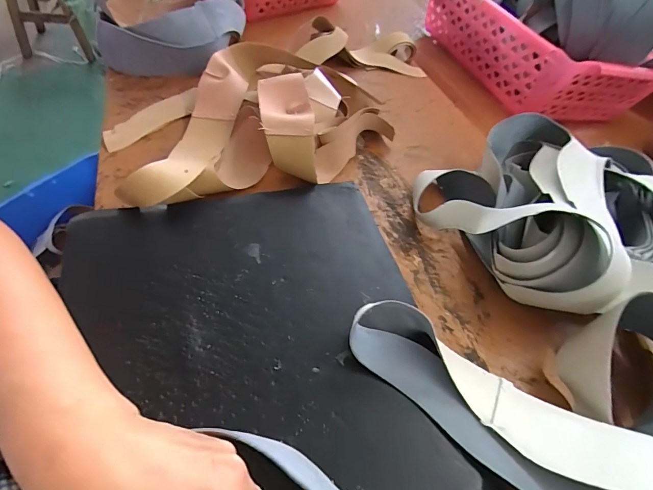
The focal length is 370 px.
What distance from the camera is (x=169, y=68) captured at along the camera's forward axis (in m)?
0.542

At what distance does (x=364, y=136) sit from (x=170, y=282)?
33.9cm

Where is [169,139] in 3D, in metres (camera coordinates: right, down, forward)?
(-0.209, -0.140, 0.490)

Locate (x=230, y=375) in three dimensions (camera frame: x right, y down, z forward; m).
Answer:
(-0.078, 0.106, 0.300)

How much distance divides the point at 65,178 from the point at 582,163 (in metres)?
1.272

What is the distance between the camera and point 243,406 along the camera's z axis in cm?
28.7

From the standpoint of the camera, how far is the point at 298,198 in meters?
0.434

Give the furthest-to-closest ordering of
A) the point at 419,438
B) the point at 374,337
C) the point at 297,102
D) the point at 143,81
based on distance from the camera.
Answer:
the point at 143,81, the point at 297,102, the point at 374,337, the point at 419,438

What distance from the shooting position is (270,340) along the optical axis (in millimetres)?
322

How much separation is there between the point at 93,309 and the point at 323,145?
0.301 m

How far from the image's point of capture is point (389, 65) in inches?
25.86

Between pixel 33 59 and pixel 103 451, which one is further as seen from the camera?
pixel 33 59

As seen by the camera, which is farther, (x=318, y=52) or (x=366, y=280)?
(x=318, y=52)

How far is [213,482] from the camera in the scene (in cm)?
19.1

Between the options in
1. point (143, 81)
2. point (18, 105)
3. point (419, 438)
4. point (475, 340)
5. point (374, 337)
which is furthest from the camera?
point (18, 105)

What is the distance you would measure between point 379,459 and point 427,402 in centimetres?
5.9

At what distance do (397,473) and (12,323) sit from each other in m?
0.270

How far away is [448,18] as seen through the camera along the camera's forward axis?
26.89 inches

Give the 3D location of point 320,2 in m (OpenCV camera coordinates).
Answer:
(-0.013, -0.498, 0.756)

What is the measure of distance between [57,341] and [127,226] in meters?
0.181

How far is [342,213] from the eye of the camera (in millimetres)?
419

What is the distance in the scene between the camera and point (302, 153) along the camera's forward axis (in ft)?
1.390

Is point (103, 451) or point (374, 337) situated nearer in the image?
point (103, 451)
